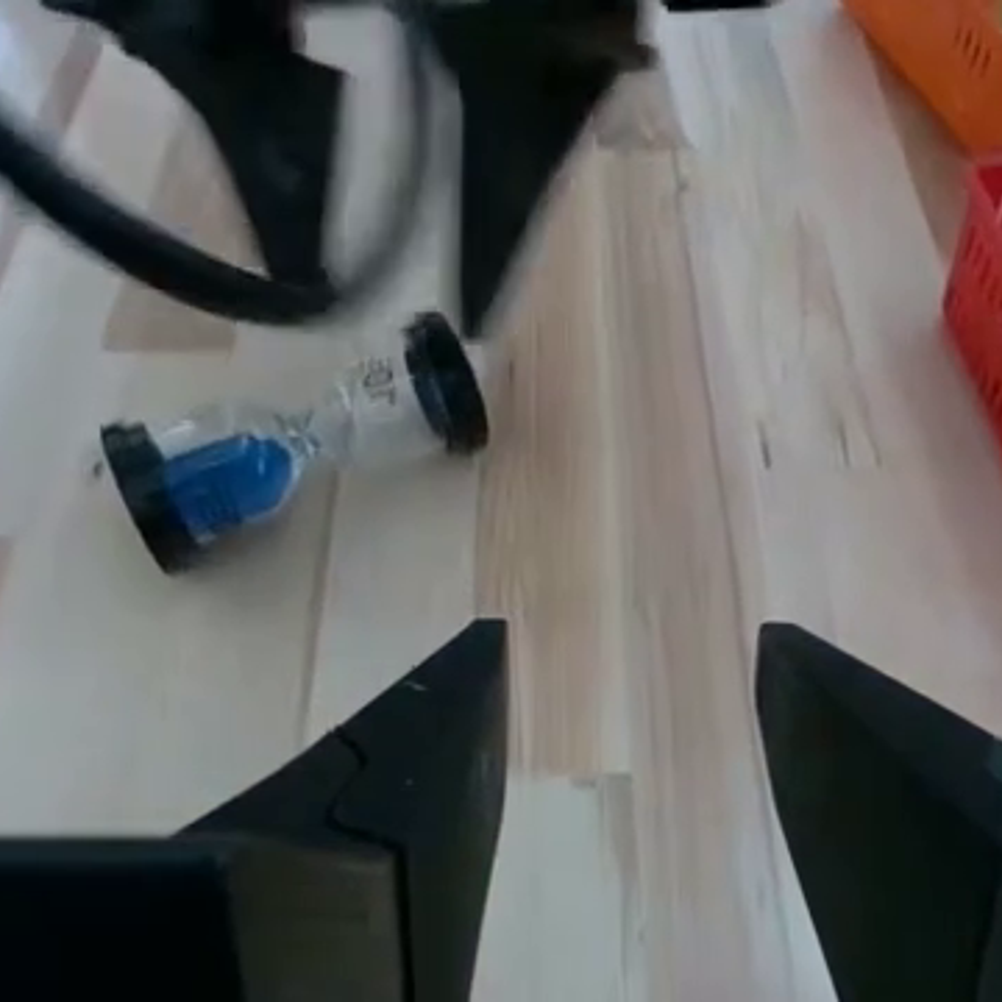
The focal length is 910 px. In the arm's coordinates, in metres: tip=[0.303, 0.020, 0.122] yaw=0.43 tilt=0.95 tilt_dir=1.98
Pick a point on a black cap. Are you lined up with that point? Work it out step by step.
Black cap: pixel (452, 402)
Spot straight below the gripper: (573, 888)
Offset right in the image ≈ -0.036 m
Offset up in the image ≈ 0.125 m
Image right, in the arm's axes = (cos(yaw), sin(yaw)) = (cos(0.43), sin(0.43)) = (0.909, 0.417)
Image up, in the arm's axes = (-sin(yaw), cos(yaw)) = (-0.417, 0.909)
Move = offset right · image right + offset up · image up = -0.036 · (0.909, 0.417) + 0.125 · (-0.417, 0.909) = (-0.085, 0.099) m
Goal = tip + move = (0.303, 0.020) + (-0.085, 0.099) = (0.218, 0.119) m
Length of the move = √((-0.085)² + 0.099²) = 0.130 m
Lined up (within 0.02 m)? 0.130 ≥ 0.02, so no
